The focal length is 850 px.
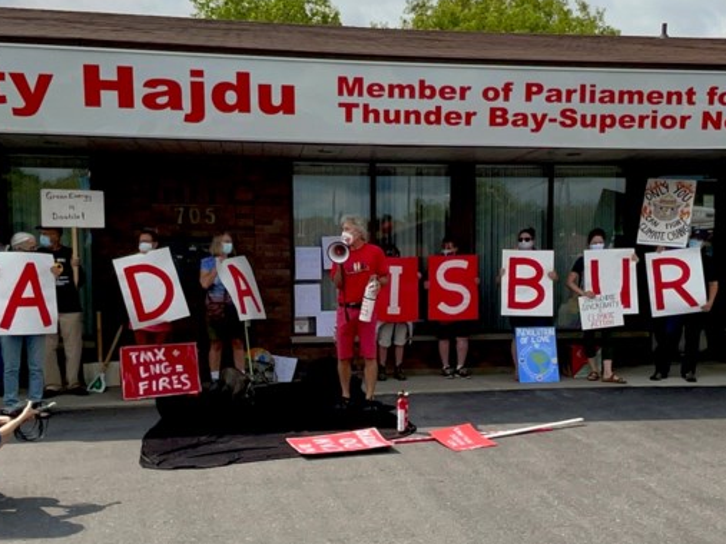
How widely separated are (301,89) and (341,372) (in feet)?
10.2

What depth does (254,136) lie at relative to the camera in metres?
9.40

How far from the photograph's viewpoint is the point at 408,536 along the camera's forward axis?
16.5ft

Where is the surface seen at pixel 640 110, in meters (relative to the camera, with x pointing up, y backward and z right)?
(1.89, -9.97, 3.27)

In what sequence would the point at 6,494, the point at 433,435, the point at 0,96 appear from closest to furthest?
the point at 6,494, the point at 433,435, the point at 0,96

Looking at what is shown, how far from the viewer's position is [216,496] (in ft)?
19.3

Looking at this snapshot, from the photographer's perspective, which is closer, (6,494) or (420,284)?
(6,494)

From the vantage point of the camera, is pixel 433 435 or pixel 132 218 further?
pixel 132 218

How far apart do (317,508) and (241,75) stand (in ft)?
17.4

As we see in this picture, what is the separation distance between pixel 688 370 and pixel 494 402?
3.00 m

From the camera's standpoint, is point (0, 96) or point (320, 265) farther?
point (320, 265)

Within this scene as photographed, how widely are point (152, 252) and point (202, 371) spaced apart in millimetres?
1804

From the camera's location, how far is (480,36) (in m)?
13.2

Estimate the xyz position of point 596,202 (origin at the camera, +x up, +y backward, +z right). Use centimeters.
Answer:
(100, -1221, 338)

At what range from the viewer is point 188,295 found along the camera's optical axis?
10769mm

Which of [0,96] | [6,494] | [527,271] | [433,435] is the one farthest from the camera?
[527,271]

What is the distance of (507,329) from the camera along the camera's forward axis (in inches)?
473

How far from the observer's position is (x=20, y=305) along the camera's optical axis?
8.72 meters

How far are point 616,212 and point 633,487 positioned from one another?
6.93 meters

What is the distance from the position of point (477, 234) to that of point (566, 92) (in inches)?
109

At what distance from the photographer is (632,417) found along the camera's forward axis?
8.36 metres

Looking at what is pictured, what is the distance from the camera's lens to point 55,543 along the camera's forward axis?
5.01 meters

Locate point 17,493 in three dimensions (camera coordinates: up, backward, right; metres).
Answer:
(-1.57, -6.04, -2.44)
